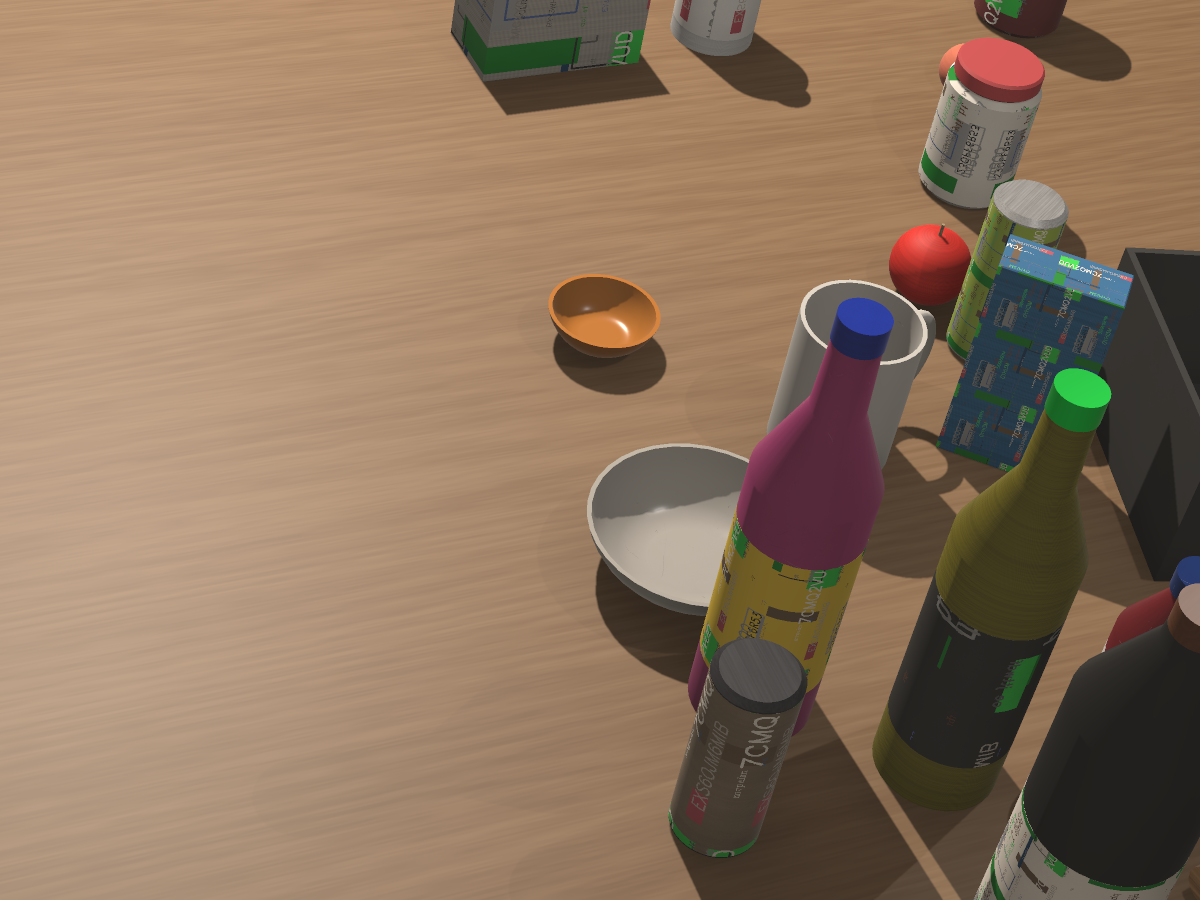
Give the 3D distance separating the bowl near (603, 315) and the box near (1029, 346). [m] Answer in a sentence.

I get 0.30 metres.

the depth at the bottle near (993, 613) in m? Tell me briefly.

1.28 metres, roughly.

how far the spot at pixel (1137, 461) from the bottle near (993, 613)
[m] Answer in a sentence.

My estimate is 0.36 metres.

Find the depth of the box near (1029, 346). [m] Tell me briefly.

About 1.54 metres from the camera.

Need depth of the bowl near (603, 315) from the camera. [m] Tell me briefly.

About 1.66 metres.

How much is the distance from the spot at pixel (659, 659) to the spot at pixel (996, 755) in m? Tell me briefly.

roughly 0.21 metres

